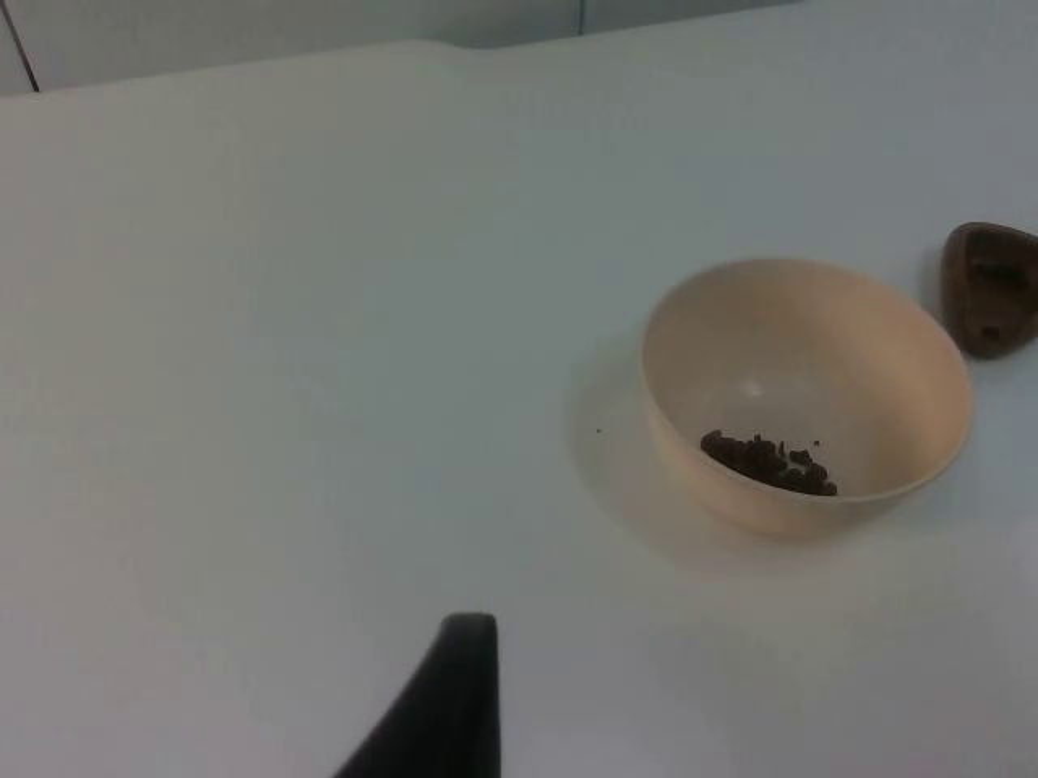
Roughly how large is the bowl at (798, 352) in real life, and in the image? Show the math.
Real span ≈ 14.6 cm
Edge pixels: (648, 416), (966, 370)
Span in the image = √((966 - 648)² + (416 - 370)²) = 321 px
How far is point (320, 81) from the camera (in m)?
0.70
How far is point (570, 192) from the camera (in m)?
0.63
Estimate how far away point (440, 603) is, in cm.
43.8
